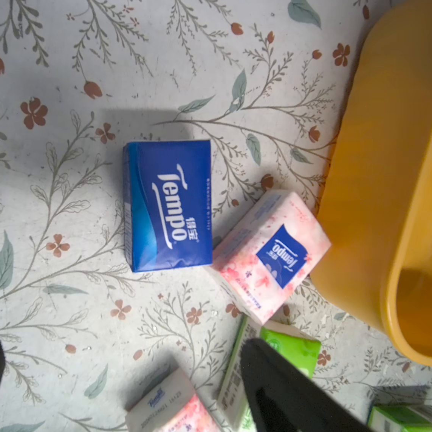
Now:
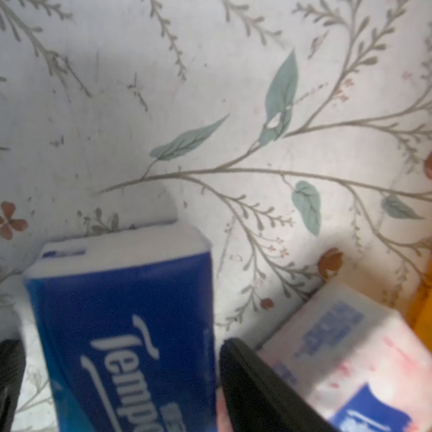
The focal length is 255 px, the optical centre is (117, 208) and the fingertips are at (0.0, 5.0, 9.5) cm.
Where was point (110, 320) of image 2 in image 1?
[166, 165]
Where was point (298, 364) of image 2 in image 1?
[251, 225]
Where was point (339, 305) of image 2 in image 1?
[271, 196]
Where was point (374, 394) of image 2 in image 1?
[287, 231]
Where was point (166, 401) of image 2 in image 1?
[189, 216]
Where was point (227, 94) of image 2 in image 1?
[214, 84]
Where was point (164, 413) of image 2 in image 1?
[188, 223]
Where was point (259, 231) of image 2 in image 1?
[230, 158]
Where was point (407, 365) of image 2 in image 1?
[301, 217]
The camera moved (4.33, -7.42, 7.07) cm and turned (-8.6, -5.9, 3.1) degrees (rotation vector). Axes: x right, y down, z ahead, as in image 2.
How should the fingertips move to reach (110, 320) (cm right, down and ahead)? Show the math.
Same point in image 1: (166, 165)
Lens distortion: small
With the camera's turn undone = (166, 165) rotated by (8.6, 5.9, -3.1) degrees = (193, 119)
Shift in y = 119 − 320 = -201 px
Pixels from centre = 119 − 208 = -89 px
Depth = (focal length × move down − pixels from centre × move ahead) ÷ shift = (255 × (-7.42) − (-89) × 7.07) ÷ (-201) = (-1892.1 − (-629.23)) ÷ (-201) = -1262.87 ÷ (-201) = 6.3 cm
Right of the camera ≈ -0.2 cm
Down from the camera ≈ 2.6 cm
Offset = (right, down, depth) − fingertips = (-0.2, 2.6, 6.3) − (0.0, 5.0, 9.5) = (-0.2, -2.4, -3.2) cm
Would the fingertips close on that exact spot? no
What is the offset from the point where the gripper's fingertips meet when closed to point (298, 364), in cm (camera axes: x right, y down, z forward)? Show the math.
Same point in image 1: (251, 225)
Lens distortion: small
With the camera's turn undone = (251, 225) rotated by (8.6, 5.9, -3.1) degrees = (287, 178)
Shift in y = 178 − 364 = -186 px
Pixels from centre = 178 − 208 = -30 px
Depth = (focal length × move down − pixels from centre × move ahead) ÷ shift = (255 × (-7.42) − (-30) × 7.07) ÷ (-186) = (-1892.1 − (-212.1)) ÷ (-186) = -1680 ÷ (-186) = 9.0 cm
Right of the camera ≈ 6.4 cm
Down from the camera ≈ 5.2 cm
Offset = (right, down, depth) − fingertips = (6.4, 5.2, 9.0) − (0.0, 5.0, 9.5) = (6.4, 0.2, -0.5) cm
Would the fingertips close on that exact spot? no
